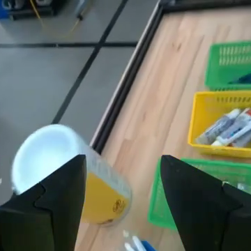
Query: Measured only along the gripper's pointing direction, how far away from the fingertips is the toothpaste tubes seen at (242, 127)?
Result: about 27cm
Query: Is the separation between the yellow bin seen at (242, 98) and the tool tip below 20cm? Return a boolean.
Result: false
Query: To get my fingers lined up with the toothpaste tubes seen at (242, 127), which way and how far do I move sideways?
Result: 23cm right
